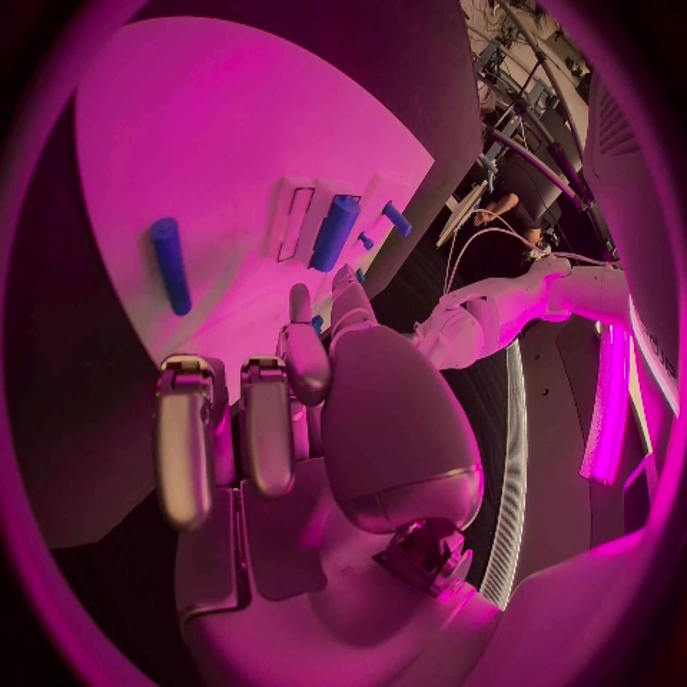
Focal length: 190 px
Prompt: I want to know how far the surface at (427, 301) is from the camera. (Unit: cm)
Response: 157.7 centimetres, roughly.

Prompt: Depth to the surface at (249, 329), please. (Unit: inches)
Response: Close to 7.9 inches.

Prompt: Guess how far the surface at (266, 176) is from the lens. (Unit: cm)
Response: Its depth is about 9.9 centimetres.

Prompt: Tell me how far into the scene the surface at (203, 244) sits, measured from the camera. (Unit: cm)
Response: It's about 9.5 centimetres away.

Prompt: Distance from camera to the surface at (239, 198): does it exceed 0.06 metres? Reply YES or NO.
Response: YES

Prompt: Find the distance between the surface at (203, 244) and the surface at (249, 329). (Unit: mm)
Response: They're about 113 millimetres apart.

